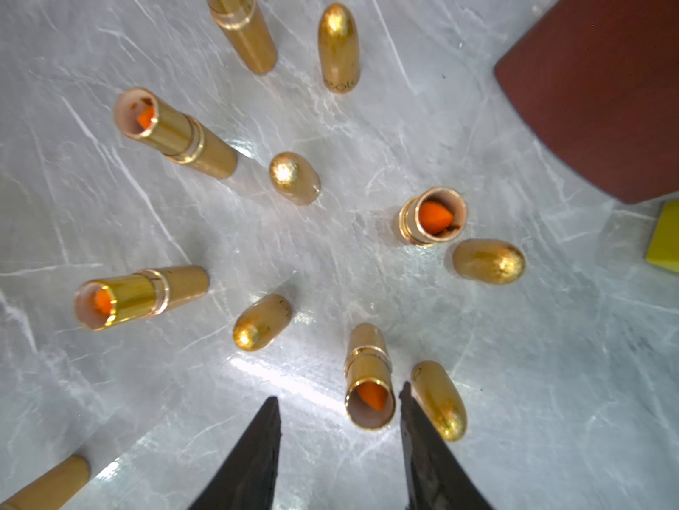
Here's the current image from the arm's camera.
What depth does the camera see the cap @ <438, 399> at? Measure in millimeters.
119 mm

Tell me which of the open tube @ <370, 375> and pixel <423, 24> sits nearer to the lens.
The open tube @ <370, 375>

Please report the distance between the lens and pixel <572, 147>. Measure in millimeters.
130 mm

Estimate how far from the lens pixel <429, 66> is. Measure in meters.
0.143 m

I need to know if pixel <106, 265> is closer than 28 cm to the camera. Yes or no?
Yes

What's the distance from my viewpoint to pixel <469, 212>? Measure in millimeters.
144 mm

